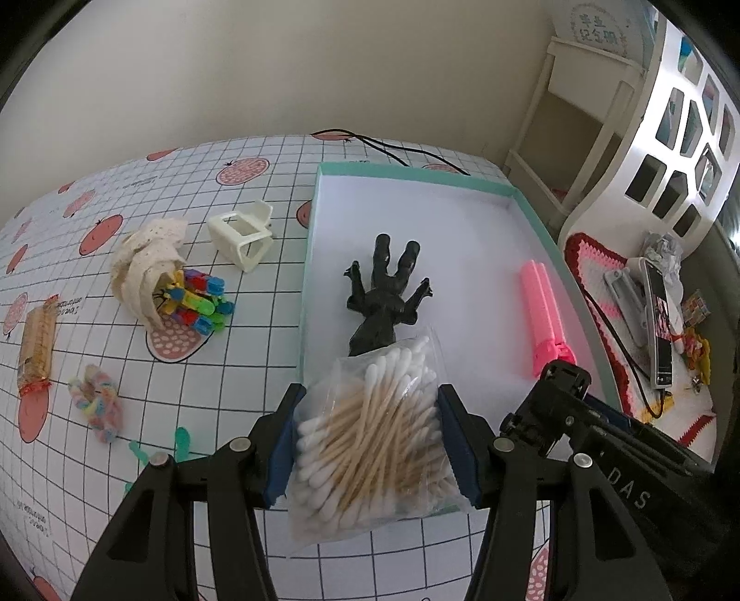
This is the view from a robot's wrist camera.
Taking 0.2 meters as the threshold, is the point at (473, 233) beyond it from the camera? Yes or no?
Yes.
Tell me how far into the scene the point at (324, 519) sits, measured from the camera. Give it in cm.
8.1 centimeters.
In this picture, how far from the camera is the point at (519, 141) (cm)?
40.7 centimeters.
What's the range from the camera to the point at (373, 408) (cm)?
10.2 centimeters.
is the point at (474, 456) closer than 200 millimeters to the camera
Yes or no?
Yes.
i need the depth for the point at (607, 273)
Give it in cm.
24.8 centimeters.
